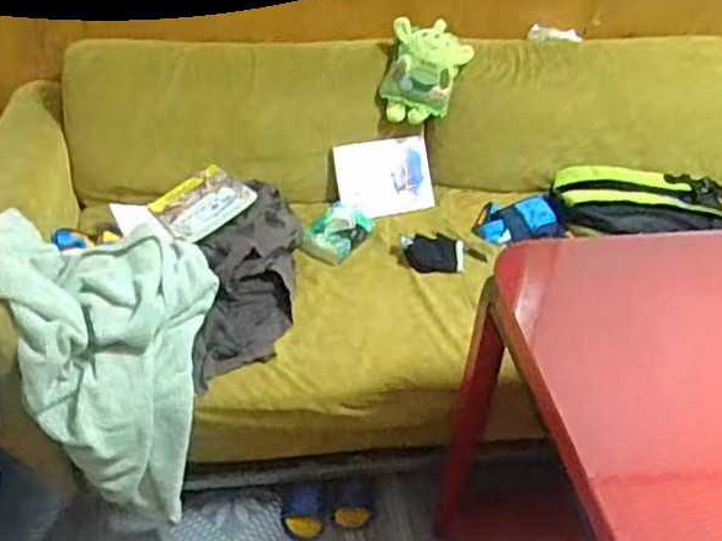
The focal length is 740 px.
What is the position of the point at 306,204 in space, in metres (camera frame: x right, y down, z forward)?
(-0.126, -0.153, 1.717)

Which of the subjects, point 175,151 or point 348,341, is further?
point 175,151

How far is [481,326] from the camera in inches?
46.66

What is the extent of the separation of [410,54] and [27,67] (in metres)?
0.97

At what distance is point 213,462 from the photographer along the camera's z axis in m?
1.63

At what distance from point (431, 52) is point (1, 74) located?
1.08 meters

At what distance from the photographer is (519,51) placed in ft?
5.83

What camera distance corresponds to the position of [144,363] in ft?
4.13

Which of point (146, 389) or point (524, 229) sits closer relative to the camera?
point (146, 389)

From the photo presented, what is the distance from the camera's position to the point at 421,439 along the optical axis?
1.50m

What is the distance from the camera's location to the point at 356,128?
1702mm

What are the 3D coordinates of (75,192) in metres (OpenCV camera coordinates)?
(-0.672, -0.184, 1.739)

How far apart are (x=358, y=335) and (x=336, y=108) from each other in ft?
1.86

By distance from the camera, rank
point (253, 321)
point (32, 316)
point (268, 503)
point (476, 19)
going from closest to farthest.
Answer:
1. point (32, 316)
2. point (253, 321)
3. point (268, 503)
4. point (476, 19)

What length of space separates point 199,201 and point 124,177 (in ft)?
0.76

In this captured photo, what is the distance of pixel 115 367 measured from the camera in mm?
1241

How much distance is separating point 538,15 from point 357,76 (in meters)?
0.56

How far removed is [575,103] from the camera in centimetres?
176.8

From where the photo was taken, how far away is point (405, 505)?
1.61 metres

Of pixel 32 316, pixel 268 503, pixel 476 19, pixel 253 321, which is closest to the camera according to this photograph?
pixel 32 316

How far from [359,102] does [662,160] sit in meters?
0.74

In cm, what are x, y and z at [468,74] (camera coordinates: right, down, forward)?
(26.1, -47.8, 179.5)

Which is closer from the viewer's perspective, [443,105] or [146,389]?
[146,389]
